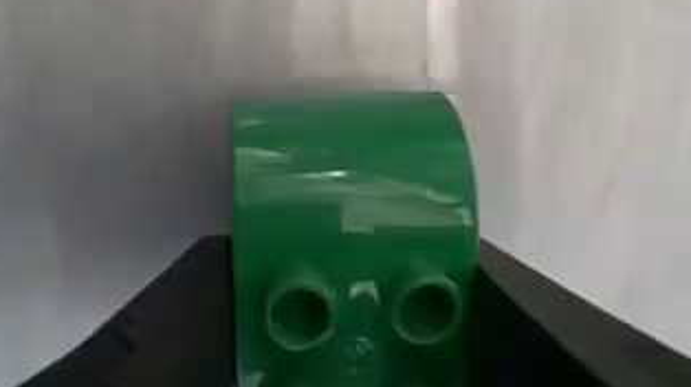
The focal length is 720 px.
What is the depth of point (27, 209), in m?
0.112
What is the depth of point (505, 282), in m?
0.087
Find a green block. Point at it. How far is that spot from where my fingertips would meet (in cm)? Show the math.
Where the fingertips would meet: at (336, 275), depth ≈ 10.9 cm
Green block: at (353, 170), depth ≈ 9.0 cm
Ahead = object depth − fingertip depth = 9.0 − 10.9 = -1.9 cm
Right of the fingertips ≈ 0.0 cm
Down from the fingertips ≈ -1.6 cm
Distance = √(ahead² + right² + down²) = √((-1.9)² + 0.0² + (-1.6)²) = 2.5 cm
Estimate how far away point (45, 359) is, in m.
0.117
